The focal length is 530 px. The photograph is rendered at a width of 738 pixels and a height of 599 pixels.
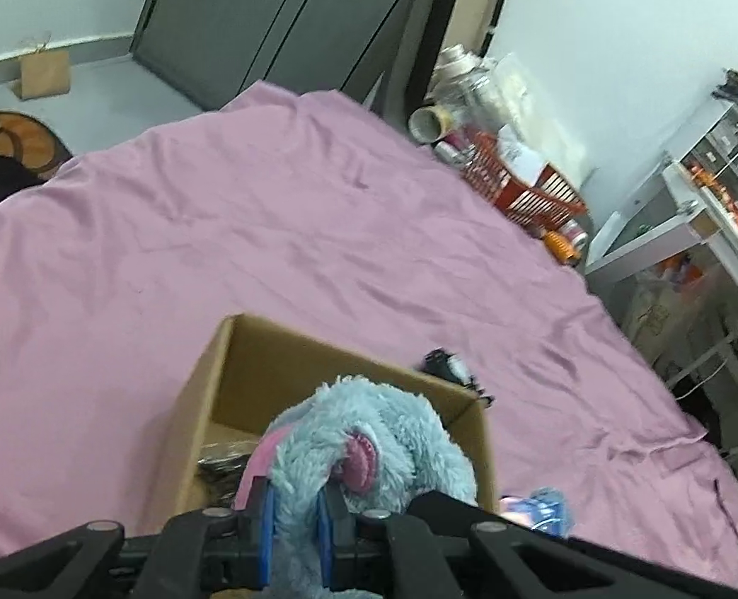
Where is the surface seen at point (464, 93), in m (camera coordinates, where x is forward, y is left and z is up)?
(0.864, -0.173, 0.360)

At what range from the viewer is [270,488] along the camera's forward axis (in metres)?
0.126

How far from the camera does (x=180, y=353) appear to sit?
0.325 meters

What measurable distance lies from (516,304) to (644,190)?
2.159 feet

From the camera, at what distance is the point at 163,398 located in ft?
0.979

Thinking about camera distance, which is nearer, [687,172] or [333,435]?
[333,435]

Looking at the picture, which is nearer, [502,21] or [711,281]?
[711,281]

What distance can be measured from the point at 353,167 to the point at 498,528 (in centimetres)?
51.5

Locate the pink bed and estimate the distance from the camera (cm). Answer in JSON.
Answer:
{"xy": [19, 289], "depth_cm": 28.3}

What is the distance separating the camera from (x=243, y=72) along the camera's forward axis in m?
1.354

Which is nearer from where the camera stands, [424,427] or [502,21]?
[424,427]

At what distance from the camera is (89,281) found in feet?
1.041

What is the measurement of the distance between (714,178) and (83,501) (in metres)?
1.054

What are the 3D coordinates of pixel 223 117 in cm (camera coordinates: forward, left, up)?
(52.2, 14.8, 19.7)

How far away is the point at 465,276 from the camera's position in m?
0.565

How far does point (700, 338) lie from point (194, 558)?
1202 mm

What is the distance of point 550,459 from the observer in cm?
43.9

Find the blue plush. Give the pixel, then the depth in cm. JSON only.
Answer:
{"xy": [359, 452], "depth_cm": 14.7}

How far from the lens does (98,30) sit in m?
1.267
